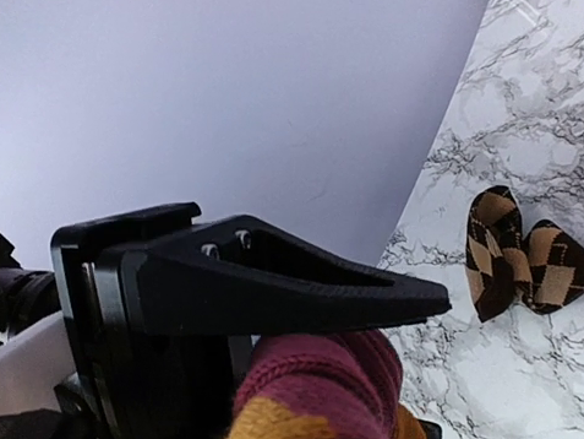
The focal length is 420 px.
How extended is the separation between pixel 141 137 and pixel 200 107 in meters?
0.090

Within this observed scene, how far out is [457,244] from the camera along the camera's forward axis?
0.430 metres

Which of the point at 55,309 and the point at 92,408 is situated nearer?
the point at 92,408

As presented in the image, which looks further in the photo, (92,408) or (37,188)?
(37,188)

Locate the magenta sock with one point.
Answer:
[322,375]

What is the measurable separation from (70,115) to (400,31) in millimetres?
507

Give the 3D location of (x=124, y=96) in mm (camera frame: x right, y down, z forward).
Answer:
(-228, -165, 525)

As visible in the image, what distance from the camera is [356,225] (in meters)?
0.616

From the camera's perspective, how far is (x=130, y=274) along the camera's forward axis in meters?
0.094

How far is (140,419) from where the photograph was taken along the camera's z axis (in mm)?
101

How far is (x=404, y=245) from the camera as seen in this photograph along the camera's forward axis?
1.742 ft

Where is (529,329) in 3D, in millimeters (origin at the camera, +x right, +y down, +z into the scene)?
(190, 89, 295)

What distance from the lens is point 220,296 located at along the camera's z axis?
9.5 cm

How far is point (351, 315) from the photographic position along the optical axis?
0.320 feet

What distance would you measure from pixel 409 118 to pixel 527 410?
0.465 m

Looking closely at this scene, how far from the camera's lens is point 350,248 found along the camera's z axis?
61.9 centimetres

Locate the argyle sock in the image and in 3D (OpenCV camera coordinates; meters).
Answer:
[524,265], at (0.189, 0.039, 0.308)

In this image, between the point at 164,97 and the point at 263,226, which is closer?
the point at 263,226

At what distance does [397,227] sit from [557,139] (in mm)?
262
